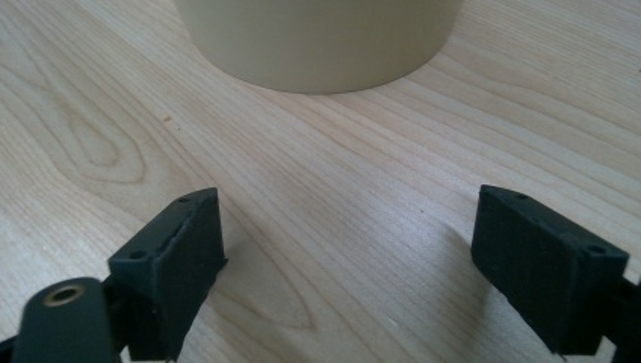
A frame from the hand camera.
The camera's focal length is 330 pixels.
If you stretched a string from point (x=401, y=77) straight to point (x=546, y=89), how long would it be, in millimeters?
approx 61 mm
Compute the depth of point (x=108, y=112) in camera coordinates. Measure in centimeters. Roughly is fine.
I'd estimate 13 cm.
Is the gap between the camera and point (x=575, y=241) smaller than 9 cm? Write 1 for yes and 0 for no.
1
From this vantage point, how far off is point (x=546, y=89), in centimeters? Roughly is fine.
I'd say 14 cm.
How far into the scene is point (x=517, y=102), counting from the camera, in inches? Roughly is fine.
5 in.
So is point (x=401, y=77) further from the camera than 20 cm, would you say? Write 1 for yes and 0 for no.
0
